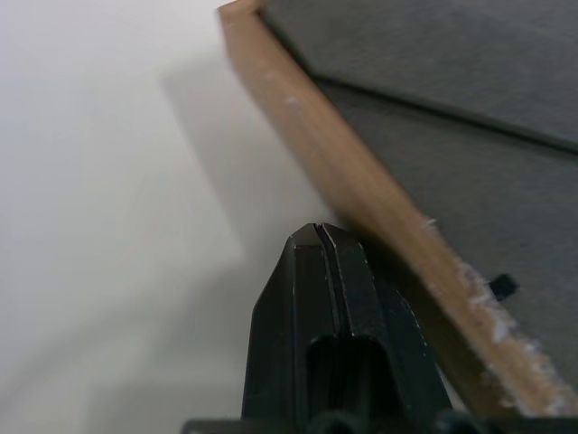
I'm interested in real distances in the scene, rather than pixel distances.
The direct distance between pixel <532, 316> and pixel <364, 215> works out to four centimetres.
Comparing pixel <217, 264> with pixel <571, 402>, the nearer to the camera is pixel <571, 402>.
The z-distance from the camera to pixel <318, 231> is eight centimetres.
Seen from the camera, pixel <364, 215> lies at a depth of eight centimetres.
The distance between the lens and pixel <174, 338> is nine centimetres.
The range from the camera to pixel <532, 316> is seven centimetres.
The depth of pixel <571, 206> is eight centimetres.
